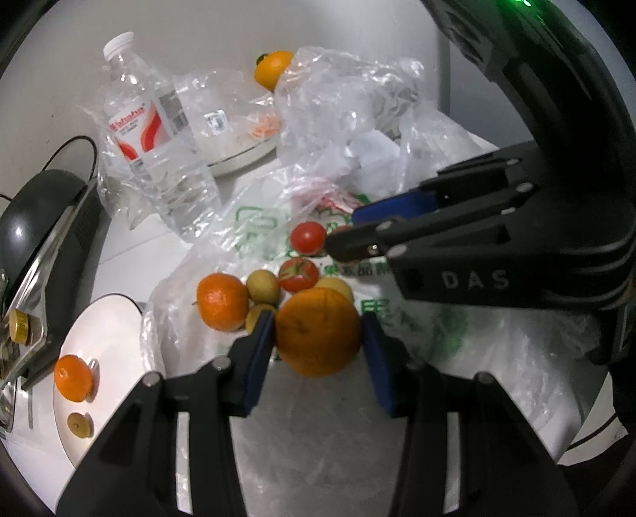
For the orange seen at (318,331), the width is 3.9 centimetres.
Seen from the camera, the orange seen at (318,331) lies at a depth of 10.0 centimetres.
